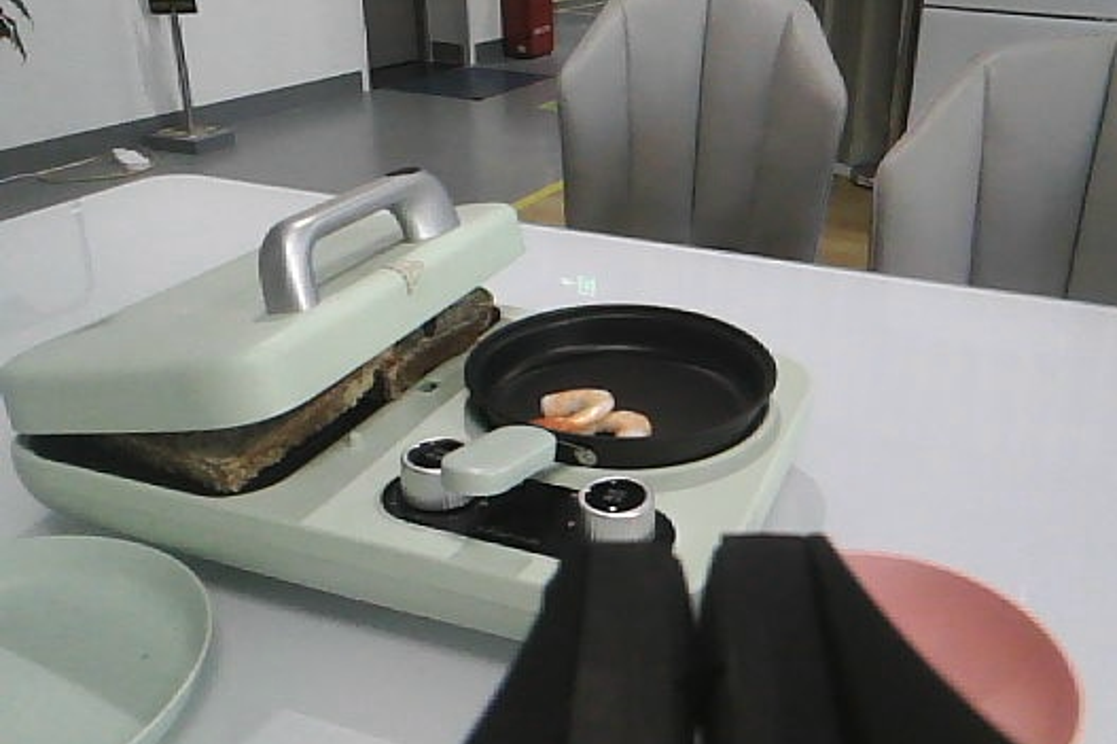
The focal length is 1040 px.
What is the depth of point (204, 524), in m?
0.461
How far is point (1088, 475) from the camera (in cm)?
61.2
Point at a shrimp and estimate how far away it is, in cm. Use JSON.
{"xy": [577, 410], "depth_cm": 51.8}
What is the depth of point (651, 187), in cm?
183.9
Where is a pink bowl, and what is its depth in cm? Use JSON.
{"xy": [997, 653], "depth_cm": 40.9}
